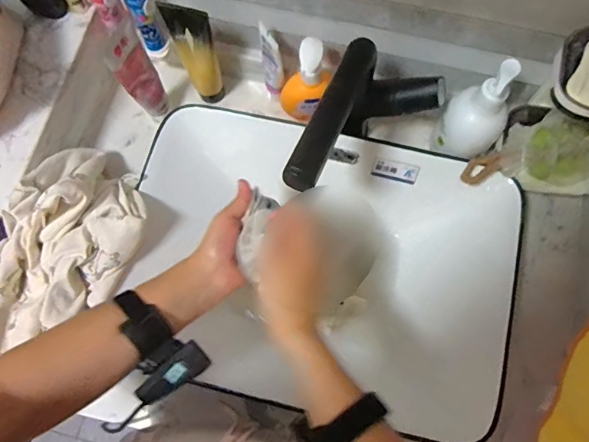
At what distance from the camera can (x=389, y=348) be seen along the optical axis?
1.944 feet

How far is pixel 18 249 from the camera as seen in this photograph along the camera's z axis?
492 millimetres

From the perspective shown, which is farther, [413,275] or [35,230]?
[413,275]

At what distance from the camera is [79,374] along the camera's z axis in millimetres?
352

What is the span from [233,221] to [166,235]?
0.432 feet

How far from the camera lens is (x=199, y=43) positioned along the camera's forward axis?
0.530 metres

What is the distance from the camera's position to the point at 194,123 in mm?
573

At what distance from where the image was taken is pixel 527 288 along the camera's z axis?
549 mm

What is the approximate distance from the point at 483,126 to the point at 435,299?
221 millimetres

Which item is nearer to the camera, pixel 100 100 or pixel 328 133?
pixel 328 133

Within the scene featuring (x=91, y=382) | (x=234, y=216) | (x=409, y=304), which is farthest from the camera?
(x=409, y=304)

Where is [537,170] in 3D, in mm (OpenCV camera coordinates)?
(270, -55, 489)

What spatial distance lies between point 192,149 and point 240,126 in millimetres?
70

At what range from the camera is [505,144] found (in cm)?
50.5

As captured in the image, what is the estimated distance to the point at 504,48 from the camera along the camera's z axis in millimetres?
473

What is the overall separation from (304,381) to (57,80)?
17.35 inches

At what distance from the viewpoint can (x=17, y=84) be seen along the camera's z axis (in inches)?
20.70

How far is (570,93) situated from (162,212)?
44.2 cm

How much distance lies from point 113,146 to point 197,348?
336 millimetres

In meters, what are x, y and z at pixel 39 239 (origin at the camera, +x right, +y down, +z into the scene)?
(-0.285, 0.021, 0.498)

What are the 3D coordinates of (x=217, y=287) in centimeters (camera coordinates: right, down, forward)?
(-7.6, 6.6, 43.7)

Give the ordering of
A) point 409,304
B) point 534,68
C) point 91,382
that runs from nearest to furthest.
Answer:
point 91,382
point 534,68
point 409,304

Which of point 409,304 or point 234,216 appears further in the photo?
point 409,304
